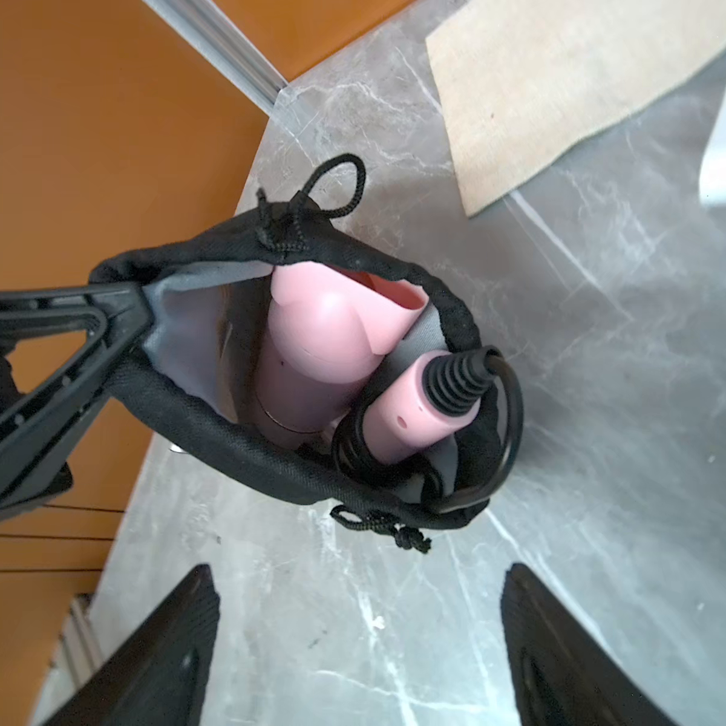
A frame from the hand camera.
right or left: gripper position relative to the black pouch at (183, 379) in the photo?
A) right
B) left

A

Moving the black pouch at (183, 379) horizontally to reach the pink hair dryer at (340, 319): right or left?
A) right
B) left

A

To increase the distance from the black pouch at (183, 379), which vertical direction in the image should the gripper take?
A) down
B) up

A

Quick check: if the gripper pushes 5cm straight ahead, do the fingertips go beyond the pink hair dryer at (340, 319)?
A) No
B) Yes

A

